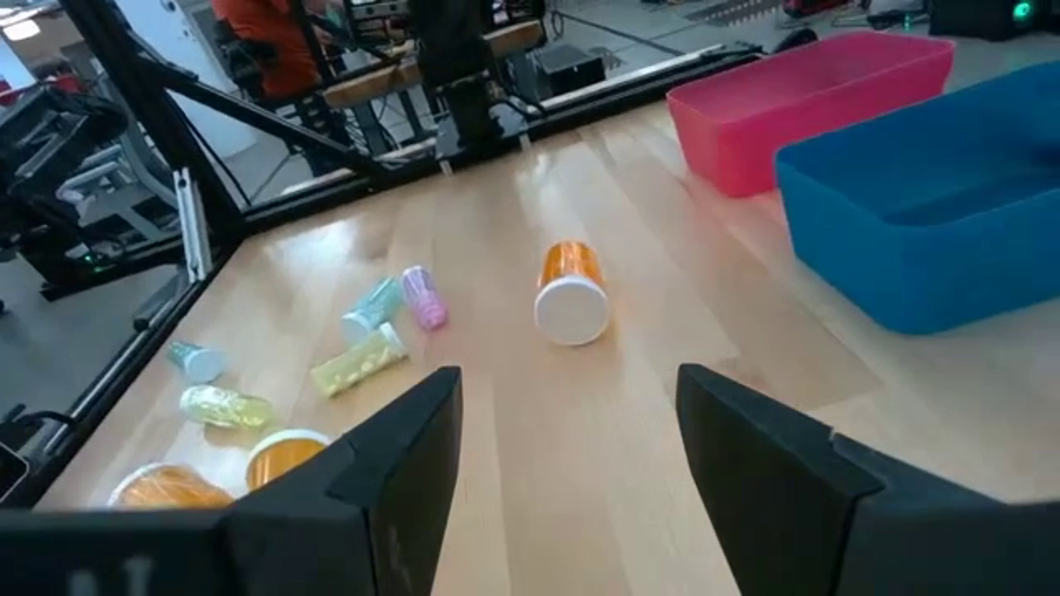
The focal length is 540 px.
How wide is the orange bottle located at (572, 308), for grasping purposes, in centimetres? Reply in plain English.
From the image, the width of the orange bottle located at (572, 308) is estimated at 3.8 cm.
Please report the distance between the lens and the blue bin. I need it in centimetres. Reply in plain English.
The picture puts the blue bin at a depth of 35.4 cm.
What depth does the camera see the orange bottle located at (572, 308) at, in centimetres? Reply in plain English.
Along the camera's viewing axis, the orange bottle located at (572, 308) is 32.1 cm out.
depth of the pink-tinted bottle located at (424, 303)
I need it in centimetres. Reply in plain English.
The camera sees the pink-tinted bottle located at (424, 303) at a depth of 40.5 cm.
